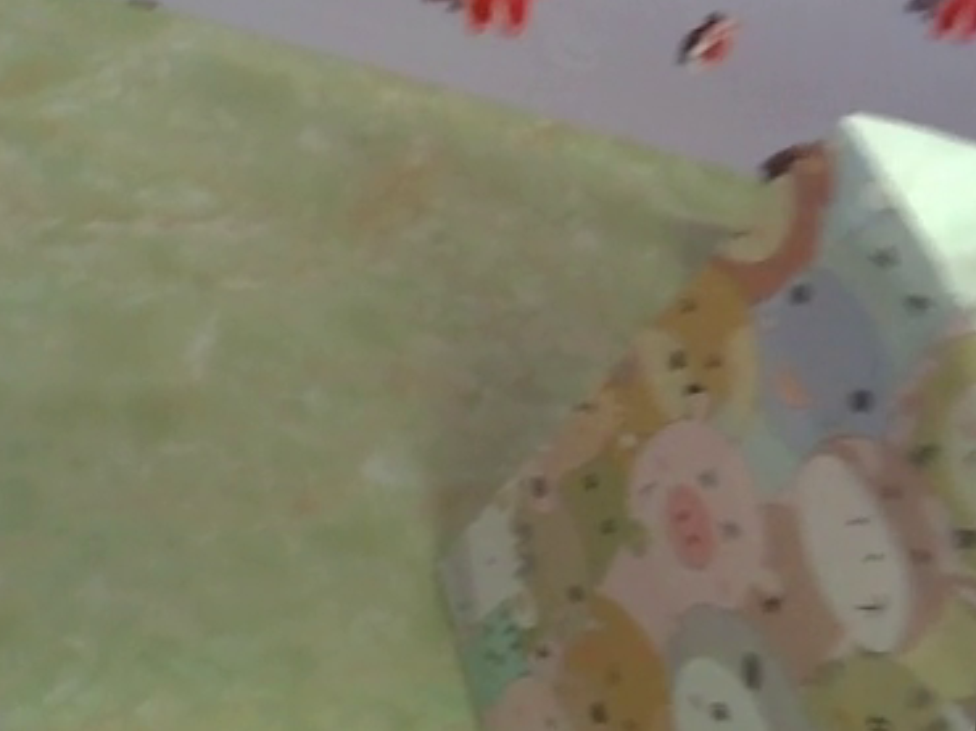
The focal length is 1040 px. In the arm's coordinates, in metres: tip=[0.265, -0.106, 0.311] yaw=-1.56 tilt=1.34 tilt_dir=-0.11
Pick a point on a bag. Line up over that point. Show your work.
Bag: at (929, 428)
Spot straight below the gripper: below the picture
Error right in the picture ~ 0.145 m
Error up in the picture ~ 0.112 m
Picture right, in the arm's axes = (cos(yaw), sin(yaw)) = (cos(-1.56), sin(-1.56)) = (0.011, -1.000)
Picture up, in the arm's axes = (-sin(yaw), cos(yaw)) = (1.000, 0.011)
Move = error right * picture right + error up * picture up = 0.145 * (0.011, -1.000) + 0.112 * (1.000, 0.011) = (0.114, -0.144) m
Goal = tip + move = (0.265, -0.106) + (0.114, -0.144) = (0.379, -0.250) m
Length of the move = sqrt(0.114**2 + (-0.144)**2) = 0.184 m
Lined up already (within 0.02 m)? 0.184 >= 0.02, so no
